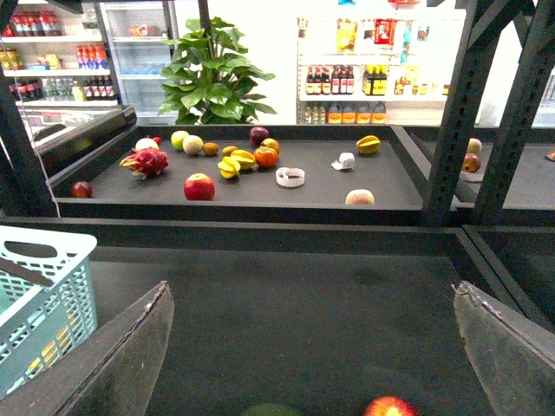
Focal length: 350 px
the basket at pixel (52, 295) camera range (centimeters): 48.8
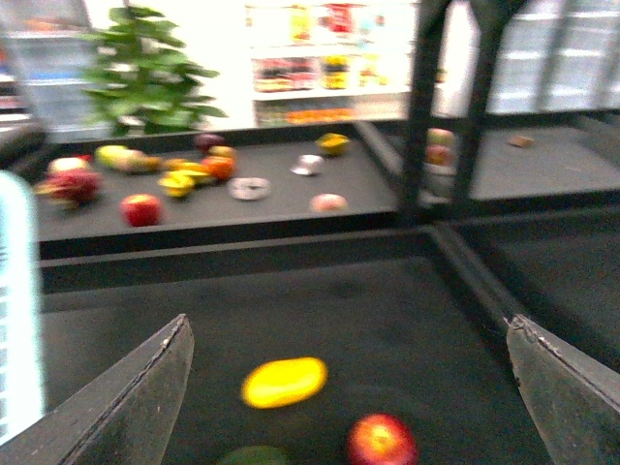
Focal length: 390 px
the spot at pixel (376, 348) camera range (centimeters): 64.8
